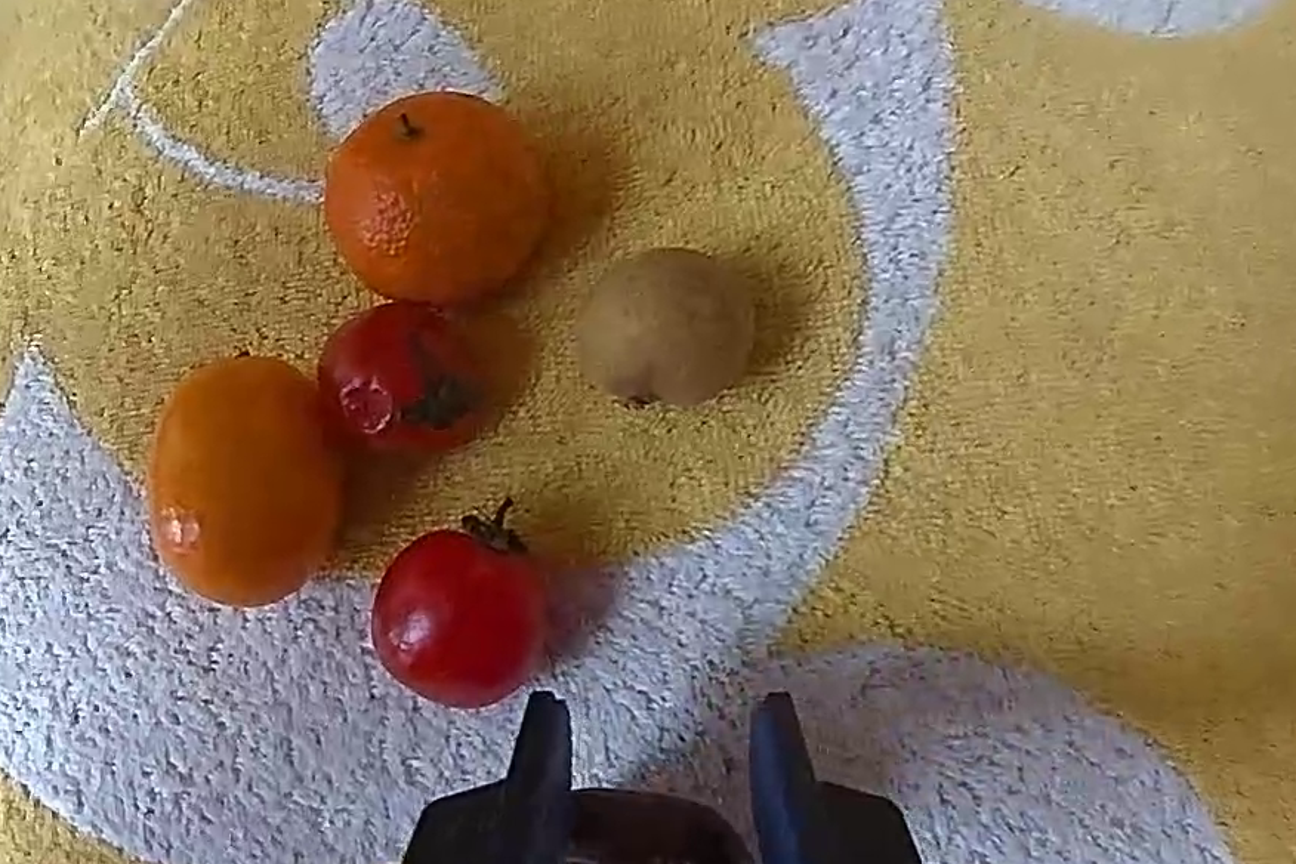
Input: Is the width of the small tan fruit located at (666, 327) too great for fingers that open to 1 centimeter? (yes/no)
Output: Yes
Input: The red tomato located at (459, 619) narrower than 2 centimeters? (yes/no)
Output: No
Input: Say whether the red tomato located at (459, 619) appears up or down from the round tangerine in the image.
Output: Down
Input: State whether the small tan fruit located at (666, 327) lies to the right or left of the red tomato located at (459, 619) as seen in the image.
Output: Right
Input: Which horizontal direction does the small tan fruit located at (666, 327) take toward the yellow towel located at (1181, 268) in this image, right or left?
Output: Right
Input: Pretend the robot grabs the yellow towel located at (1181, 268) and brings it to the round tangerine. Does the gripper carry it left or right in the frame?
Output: Left
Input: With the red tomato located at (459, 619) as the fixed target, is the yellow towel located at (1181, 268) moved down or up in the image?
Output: Down
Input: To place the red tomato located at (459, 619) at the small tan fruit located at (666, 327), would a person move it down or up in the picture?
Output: Up
